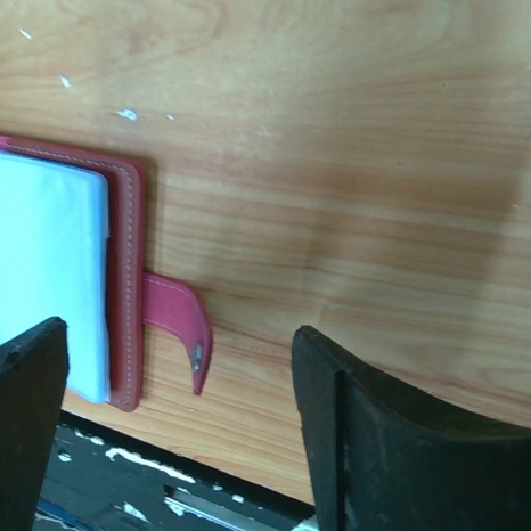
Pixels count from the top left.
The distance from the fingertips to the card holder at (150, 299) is 36 millimeters.
